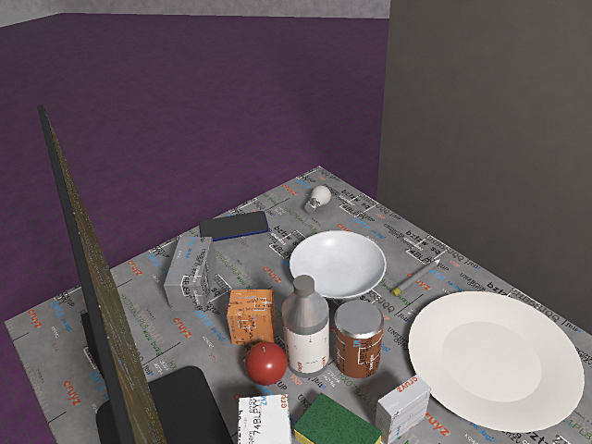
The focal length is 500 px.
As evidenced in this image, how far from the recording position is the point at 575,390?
2.418 ft

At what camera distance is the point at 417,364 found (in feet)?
2.570

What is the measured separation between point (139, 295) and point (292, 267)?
29.8 centimetres

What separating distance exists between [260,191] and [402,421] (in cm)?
161.5

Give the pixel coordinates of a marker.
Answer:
[414,277]

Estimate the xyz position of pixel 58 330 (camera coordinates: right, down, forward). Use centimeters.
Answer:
(-42.5, 19.5, 89.3)

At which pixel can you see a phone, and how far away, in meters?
[234,226], 1.083 meters

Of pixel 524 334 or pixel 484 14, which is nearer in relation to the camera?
pixel 524 334

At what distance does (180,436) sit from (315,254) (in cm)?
42.0

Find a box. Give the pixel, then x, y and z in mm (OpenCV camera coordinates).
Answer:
(252, 316), at (-71, 153, 802)

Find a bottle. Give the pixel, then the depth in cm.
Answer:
(306, 329), 71.7 cm

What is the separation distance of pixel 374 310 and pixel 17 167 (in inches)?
91.16

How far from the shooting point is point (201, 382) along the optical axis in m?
0.787

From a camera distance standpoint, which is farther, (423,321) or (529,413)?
(423,321)

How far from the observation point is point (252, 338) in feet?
2.749

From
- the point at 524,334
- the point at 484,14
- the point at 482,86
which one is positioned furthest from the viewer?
the point at 482,86

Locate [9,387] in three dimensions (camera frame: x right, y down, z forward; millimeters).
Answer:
(-867, 500, 1508)

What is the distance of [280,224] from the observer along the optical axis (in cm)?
109.3

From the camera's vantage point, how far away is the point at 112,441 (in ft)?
2.358

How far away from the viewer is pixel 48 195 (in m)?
2.274

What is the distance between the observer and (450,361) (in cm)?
80.2
